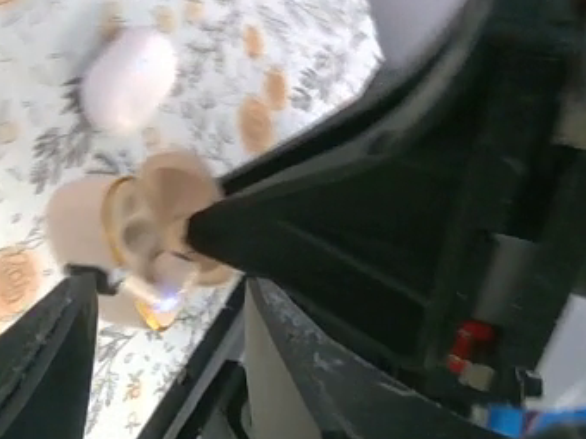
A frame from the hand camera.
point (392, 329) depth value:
207 millimetres
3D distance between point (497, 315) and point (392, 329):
29 millimetres
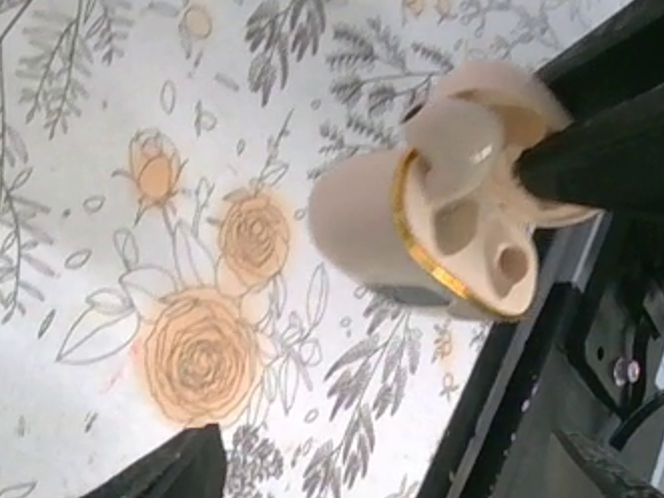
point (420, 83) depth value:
331 millimetres
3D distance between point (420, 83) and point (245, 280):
112 millimetres
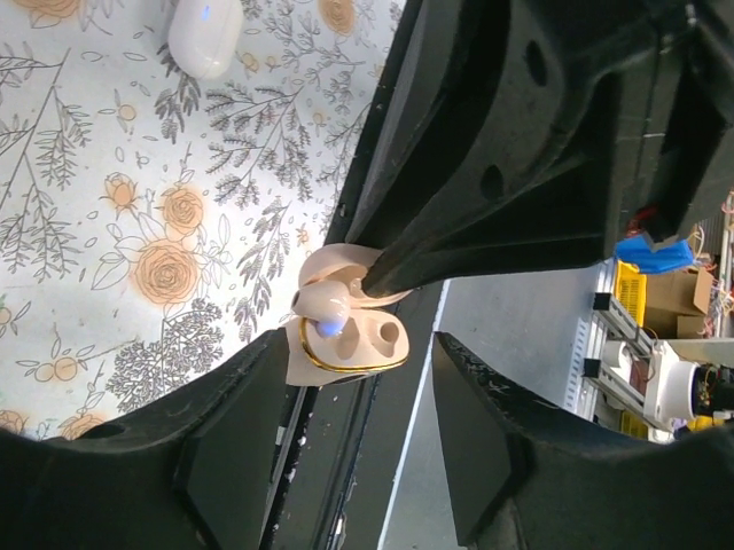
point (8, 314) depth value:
249 millimetres
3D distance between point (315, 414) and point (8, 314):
222 millimetres
